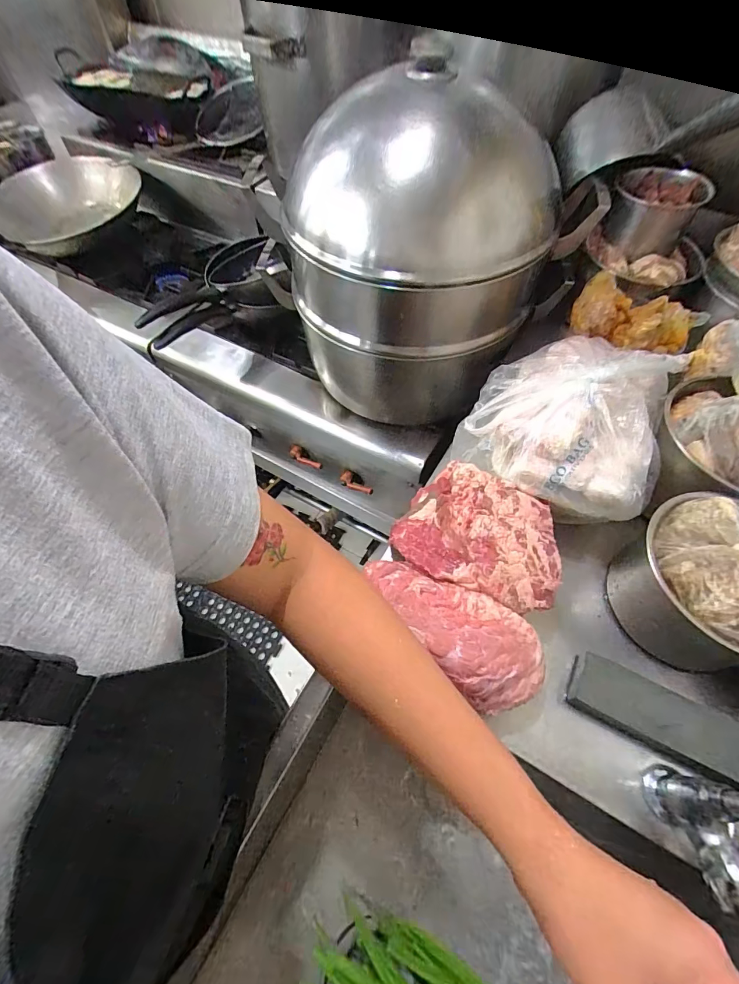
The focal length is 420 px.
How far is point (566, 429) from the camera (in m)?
0.428
